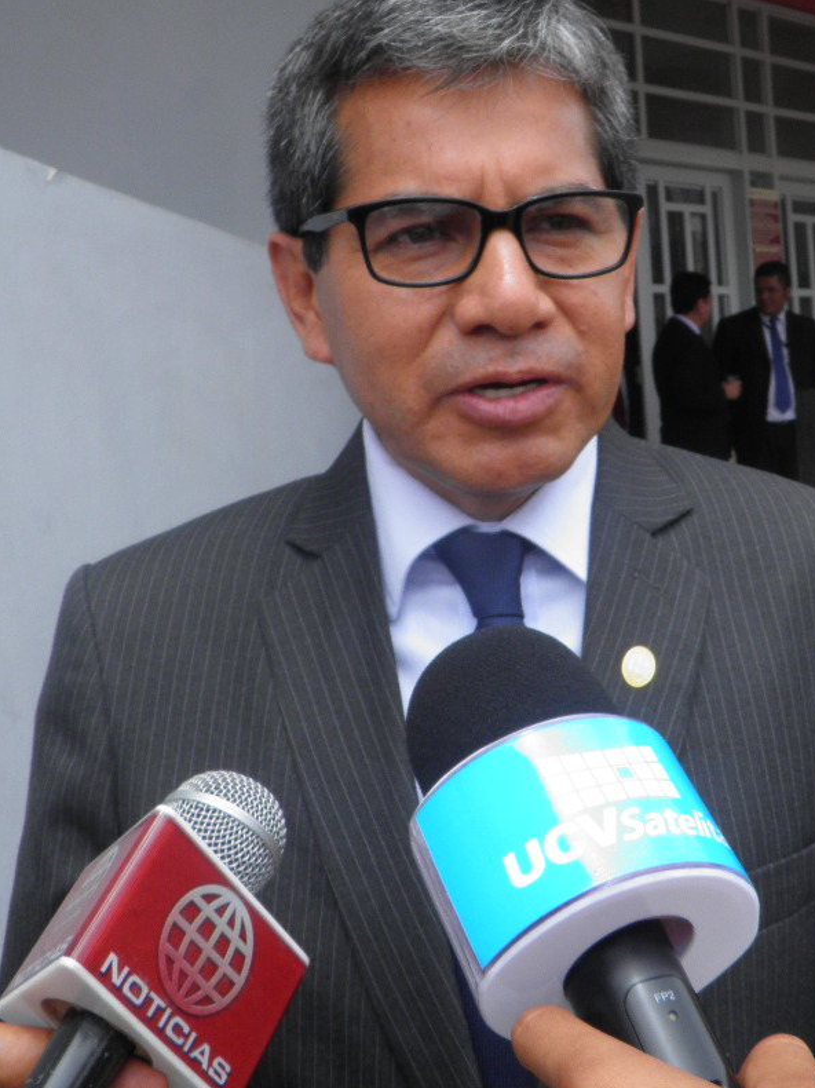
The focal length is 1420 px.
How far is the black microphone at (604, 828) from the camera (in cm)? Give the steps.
Edge pixels: (526, 628), (697, 1077)
Real size across the view ≈ 17.3 cm
Apparent size = √((697 − 526)² + (1077 − 628)²) = 480 px
Distance = focal length × real size / apparent size = 1420 × 17.3 / 480 = 51.2 cm
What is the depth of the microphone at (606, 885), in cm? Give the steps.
Edge pixels: (519, 626), (695, 1075)
Real size across the view ≈ 17.4 cm
Apparent size = √((695 − 519)² + (1075 − 626)²) = 482 px
Distance = focal length × real size / apparent size = 1420 × 17.4 / 482 = 51.3 cm
